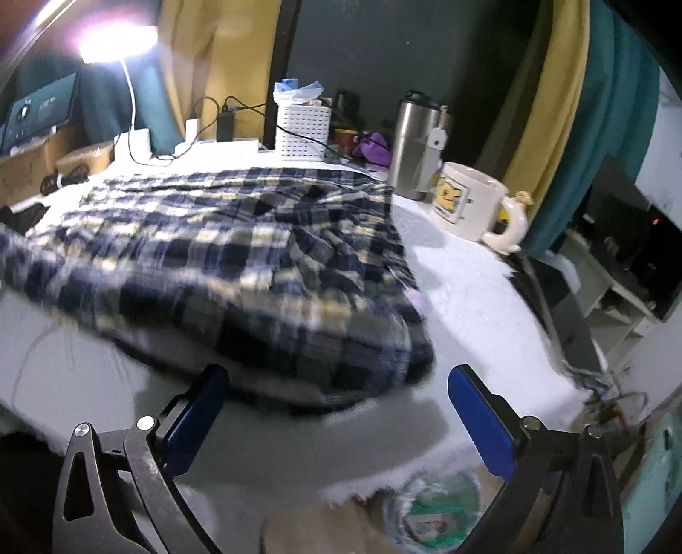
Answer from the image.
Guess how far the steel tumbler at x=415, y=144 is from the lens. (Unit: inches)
Roughly 12.7 inches
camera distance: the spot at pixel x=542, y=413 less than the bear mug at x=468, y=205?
Yes
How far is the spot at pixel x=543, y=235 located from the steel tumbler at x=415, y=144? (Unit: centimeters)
Roughly 56.5 centimeters
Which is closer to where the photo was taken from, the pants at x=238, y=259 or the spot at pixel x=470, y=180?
The pants at x=238, y=259
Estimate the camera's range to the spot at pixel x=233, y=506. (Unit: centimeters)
Roughly 8.4 centimeters
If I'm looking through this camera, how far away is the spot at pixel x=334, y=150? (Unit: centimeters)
Roughly 45.4 centimeters
